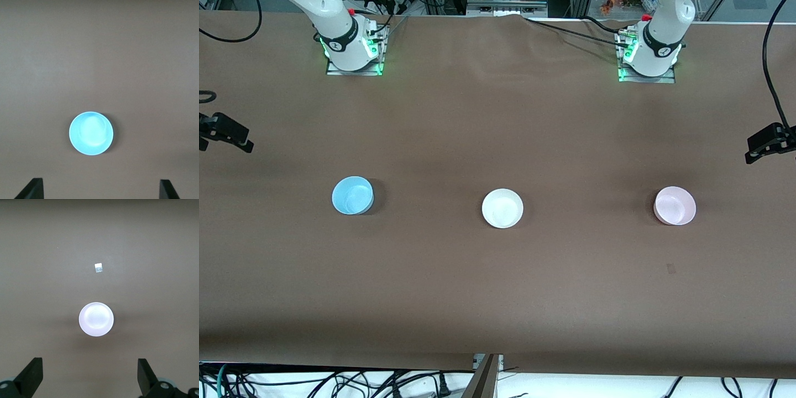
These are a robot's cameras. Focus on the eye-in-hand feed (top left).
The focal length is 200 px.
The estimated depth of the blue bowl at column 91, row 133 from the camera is 0.576 meters.
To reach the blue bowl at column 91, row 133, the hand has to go left.
